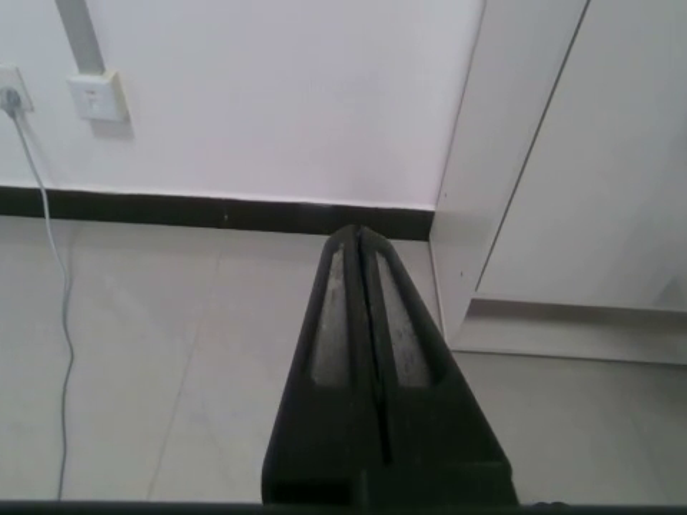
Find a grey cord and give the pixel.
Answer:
[56, 245]

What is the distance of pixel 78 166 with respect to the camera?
81.1 centimetres

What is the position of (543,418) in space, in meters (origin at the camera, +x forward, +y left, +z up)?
(0.715, -0.301, -0.244)

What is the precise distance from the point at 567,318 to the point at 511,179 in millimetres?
384

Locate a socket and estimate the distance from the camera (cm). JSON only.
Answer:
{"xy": [2, 86], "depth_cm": 71.0}

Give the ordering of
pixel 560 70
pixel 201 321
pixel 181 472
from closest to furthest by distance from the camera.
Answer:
pixel 560 70, pixel 181 472, pixel 201 321

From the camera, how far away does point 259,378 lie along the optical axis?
2.334 feet

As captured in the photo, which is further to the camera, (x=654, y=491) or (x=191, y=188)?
(x=191, y=188)

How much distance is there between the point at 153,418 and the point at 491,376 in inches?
20.63

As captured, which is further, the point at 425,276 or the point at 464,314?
the point at 425,276

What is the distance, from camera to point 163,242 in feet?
2.844

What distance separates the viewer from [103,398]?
2.191 feet

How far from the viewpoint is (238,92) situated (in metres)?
0.730

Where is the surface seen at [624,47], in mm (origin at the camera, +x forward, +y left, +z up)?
(432, -254, 190)

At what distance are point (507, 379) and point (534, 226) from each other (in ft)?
0.957

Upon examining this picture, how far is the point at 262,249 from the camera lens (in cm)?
88.1

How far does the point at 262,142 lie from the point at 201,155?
0.114 m

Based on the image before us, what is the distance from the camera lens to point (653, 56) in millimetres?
438

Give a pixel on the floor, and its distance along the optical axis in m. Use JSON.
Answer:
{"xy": [149, 374], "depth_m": 0.699}

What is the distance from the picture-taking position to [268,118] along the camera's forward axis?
76.0cm
